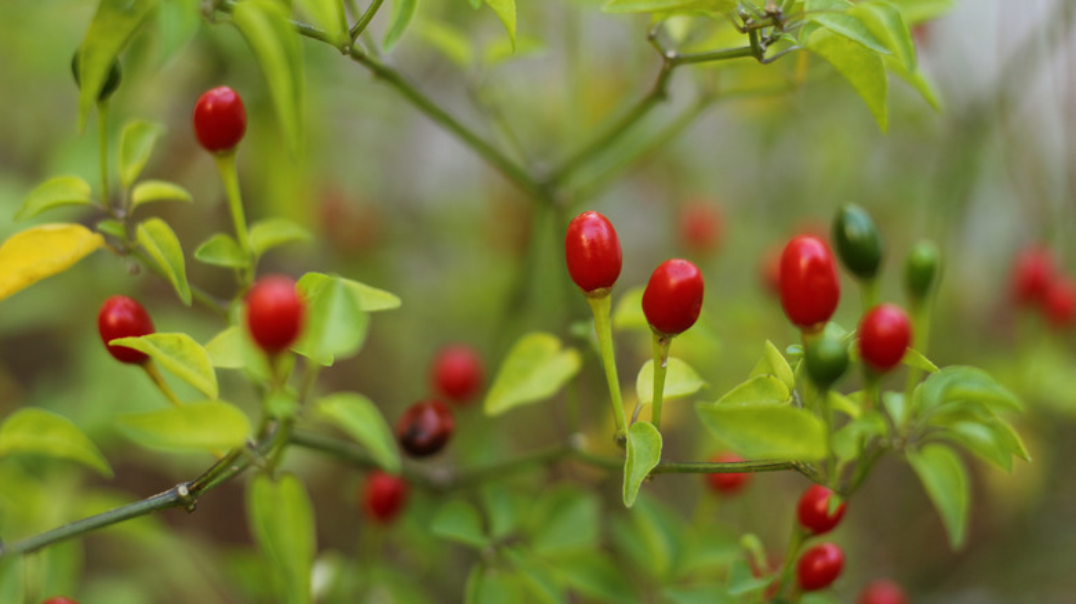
Q: Please tell me how long the shiny red berry @ (809,282) is. Answer in mm.
A: roughly 11 mm
Q: In the real world, how wide is the shiny red berry @ (809,282)? Answer in mm.
A: roughly 7 mm
Q: What's your best estimate of how long the green stem @ (609,357) is? Answer in mm.
A: roughly 18 mm
